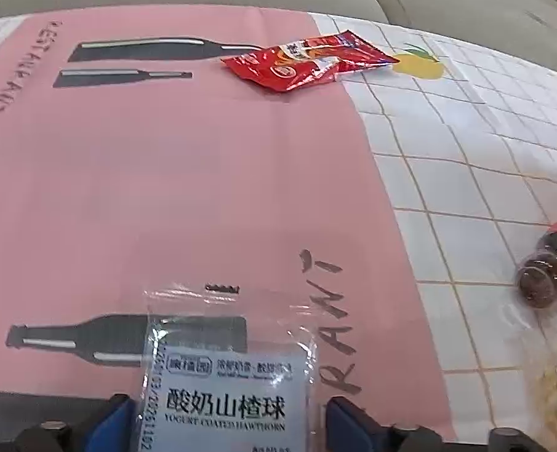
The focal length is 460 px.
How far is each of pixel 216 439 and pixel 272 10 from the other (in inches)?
16.77

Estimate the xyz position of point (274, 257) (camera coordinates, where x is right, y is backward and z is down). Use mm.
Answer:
(-2, -209, 14)

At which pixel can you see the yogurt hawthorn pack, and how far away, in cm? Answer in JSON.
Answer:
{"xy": [226, 416], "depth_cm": 13.0}

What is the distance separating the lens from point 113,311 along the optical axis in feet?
0.581

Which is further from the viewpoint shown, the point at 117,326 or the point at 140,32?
the point at 140,32

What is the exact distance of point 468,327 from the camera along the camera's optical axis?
199 millimetres

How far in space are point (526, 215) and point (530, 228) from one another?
0.012m

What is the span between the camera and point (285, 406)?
0.446 feet

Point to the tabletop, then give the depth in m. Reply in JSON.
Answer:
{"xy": [13, 207], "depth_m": 0.209}

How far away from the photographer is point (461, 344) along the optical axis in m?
0.192

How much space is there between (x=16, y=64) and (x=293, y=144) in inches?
9.44

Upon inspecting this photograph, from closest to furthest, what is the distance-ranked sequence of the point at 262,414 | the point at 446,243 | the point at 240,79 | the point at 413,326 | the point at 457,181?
the point at 262,414 → the point at 413,326 → the point at 446,243 → the point at 457,181 → the point at 240,79

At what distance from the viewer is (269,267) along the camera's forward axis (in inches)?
8.06

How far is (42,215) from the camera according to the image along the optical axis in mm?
208

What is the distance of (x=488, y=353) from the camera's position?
0.191 metres

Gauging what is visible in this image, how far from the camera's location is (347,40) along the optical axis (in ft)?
1.233

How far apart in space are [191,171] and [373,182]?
0.102 m

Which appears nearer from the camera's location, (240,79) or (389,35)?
(240,79)

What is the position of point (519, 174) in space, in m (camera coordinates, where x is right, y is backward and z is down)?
(0.173, -0.297, -0.042)
